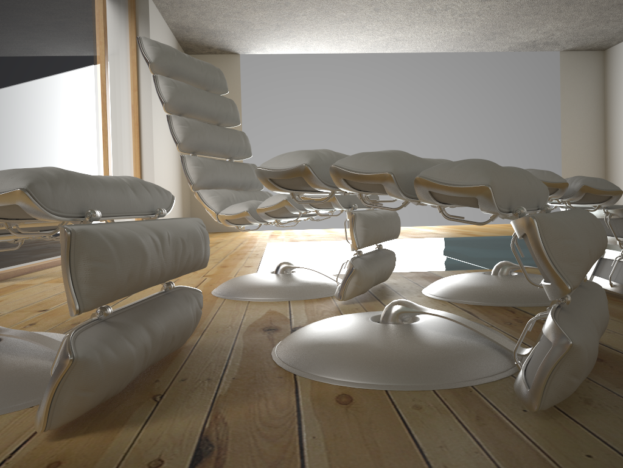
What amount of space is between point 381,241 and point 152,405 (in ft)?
3.96

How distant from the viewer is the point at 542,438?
727mm

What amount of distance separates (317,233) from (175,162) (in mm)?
1900

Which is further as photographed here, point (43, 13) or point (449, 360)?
point (43, 13)

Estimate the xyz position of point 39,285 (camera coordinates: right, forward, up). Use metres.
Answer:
(-1.21, 2.41, -0.30)

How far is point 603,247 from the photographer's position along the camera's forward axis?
1044 millimetres

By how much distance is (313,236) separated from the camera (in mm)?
5734

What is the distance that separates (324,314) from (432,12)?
5288mm

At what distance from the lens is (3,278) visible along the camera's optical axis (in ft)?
8.68

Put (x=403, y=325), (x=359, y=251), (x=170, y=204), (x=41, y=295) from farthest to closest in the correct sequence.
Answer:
(x=41, y=295) → (x=359, y=251) → (x=170, y=204) → (x=403, y=325)

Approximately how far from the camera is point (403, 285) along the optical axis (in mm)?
2129

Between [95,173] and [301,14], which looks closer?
[95,173]

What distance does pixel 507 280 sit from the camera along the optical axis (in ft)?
5.86

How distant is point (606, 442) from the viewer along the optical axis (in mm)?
709

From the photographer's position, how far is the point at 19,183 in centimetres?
76

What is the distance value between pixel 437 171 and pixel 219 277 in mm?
1810

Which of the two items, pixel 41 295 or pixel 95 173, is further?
pixel 95 173

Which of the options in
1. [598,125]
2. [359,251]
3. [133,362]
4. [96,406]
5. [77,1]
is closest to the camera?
[96,406]

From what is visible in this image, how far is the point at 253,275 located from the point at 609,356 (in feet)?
4.23

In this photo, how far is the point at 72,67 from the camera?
3668mm

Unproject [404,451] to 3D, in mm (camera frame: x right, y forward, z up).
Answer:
(120, 698, -302)

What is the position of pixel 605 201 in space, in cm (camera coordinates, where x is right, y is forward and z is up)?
(91, 166, 5)

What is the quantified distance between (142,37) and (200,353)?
4.30 ft
